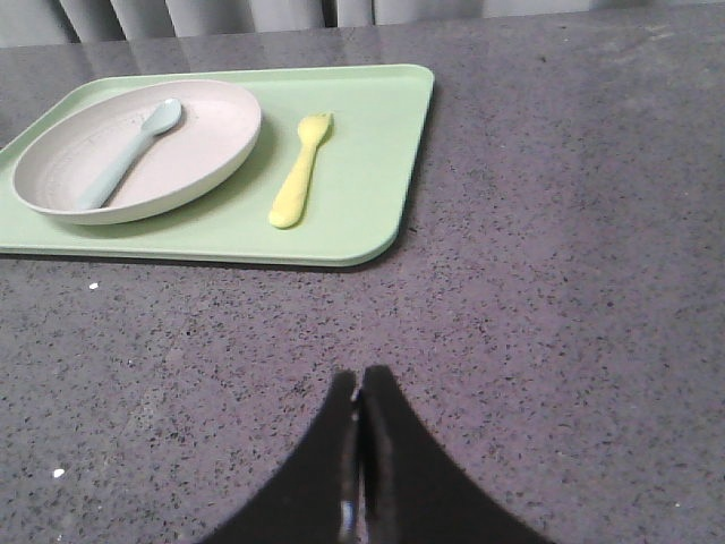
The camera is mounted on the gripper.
Let me know the depth of the plate at 187,153. Measure in cm. No need to be exact. Return JSON.
Answer:
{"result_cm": 47}
Measure the tray at 374,170 to the plate at 187,153, straight line. Measure in cm. No need to be exact. Return JSON.
Answer:
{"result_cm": 17}
How far away does the tray at 374,170 sit from the point where this was shot? Measure in cm. No need to be exact. Return JSON.
Answer:
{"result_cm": 42}
How far back from the lens is the spot at pixel 141,120? Measure in cm. No need to be exact. Return JSON.
Answer:
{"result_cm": 52}
Camera distance of the spot at pixel 690,43? Measure in cm. No need to be exact. Return JSON.
Answer:
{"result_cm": 50}
Estimate how far the spot at pixel 647,251 lies from the spot at pixel 141,120 in the physical scene. Measure in cm. No need to be exact. Return JSON.
Answer:
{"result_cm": 43}
between the spot at pixel 246,363 and the spot at pixel 690,389 which is further from camera
Return JSON.
Answer:
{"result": "spot at pixel 246,363"}
